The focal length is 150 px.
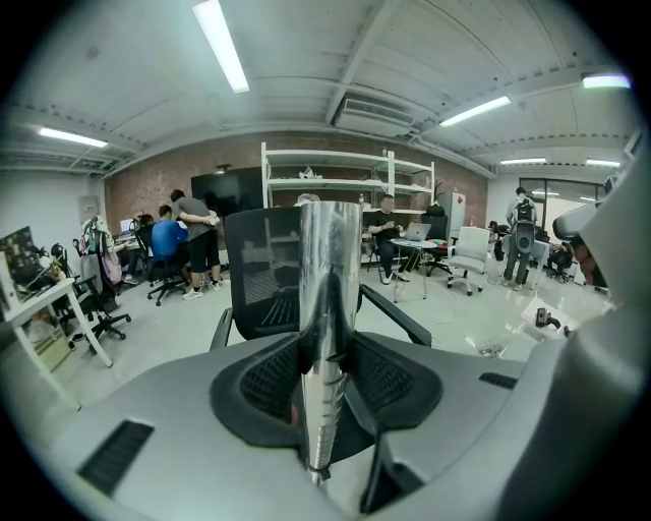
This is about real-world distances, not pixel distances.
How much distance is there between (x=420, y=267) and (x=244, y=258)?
122.68 inches

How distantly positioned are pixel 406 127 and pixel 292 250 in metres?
3.428

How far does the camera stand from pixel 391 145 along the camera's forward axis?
289.0 cm

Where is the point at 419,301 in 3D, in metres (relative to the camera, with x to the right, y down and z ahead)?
(1.182, 0.544, 1.694)

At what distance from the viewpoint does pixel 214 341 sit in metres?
0.342

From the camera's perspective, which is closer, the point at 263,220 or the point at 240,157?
the point at 263,220

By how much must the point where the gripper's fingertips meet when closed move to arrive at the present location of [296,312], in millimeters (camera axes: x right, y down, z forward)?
(-116, 164, 473)

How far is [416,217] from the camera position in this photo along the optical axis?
331.7cm

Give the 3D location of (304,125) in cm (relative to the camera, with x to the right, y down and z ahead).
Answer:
(-36.8, -252.5, 240.1)

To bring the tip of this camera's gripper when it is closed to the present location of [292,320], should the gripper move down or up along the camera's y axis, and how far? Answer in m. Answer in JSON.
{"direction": "down", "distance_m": 0.194}

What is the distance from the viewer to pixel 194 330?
48.09 inches

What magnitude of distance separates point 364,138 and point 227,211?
3089 millimetres

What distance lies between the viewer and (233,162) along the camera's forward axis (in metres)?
2.412

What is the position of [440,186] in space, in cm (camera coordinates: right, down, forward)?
(316.1, -192.6, 336.8)

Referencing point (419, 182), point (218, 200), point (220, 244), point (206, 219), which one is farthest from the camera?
point (419, 182)

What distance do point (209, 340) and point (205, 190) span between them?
229.4cm

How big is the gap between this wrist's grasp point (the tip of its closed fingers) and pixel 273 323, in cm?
51.9

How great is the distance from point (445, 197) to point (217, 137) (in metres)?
5.173

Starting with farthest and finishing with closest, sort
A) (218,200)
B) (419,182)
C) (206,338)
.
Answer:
(419,182), (218,200), (206,338)

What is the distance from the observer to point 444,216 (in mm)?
2486

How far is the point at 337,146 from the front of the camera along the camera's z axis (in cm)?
272.3

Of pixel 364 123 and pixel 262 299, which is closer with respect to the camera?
pixel 262 299

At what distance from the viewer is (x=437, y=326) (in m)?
1.255

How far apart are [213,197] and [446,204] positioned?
4.888m

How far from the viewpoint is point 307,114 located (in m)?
2.355

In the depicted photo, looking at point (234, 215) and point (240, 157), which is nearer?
point (234, 215)

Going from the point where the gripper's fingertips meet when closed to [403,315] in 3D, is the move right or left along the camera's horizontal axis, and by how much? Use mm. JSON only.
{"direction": "right", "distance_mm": 256}
